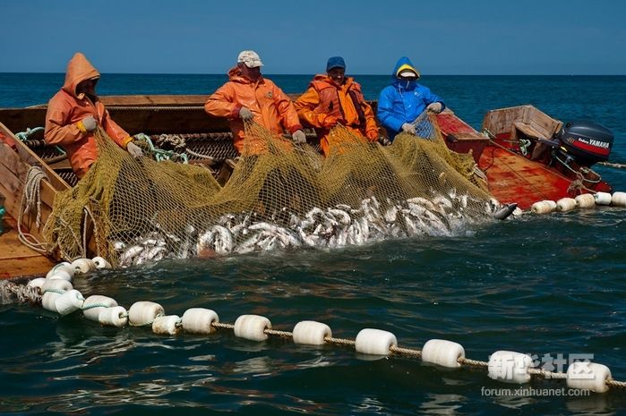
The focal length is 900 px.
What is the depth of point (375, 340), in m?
6.69
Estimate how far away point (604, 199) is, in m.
13.42
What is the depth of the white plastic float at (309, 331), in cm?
694.5
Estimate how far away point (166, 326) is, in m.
7.38
